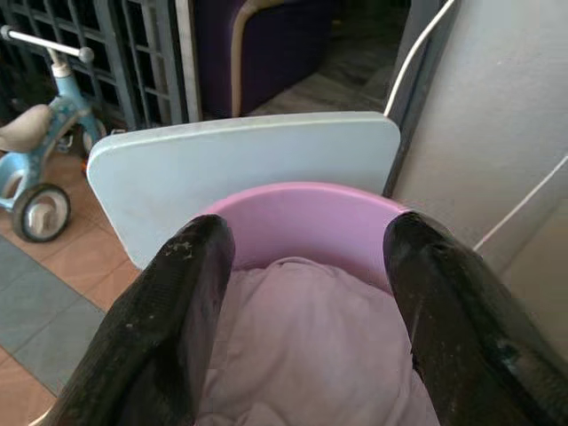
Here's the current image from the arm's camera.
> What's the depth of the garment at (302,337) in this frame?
about 36.6cm
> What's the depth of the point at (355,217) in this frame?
about 43.9cm
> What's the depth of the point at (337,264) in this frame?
about 47.4cm
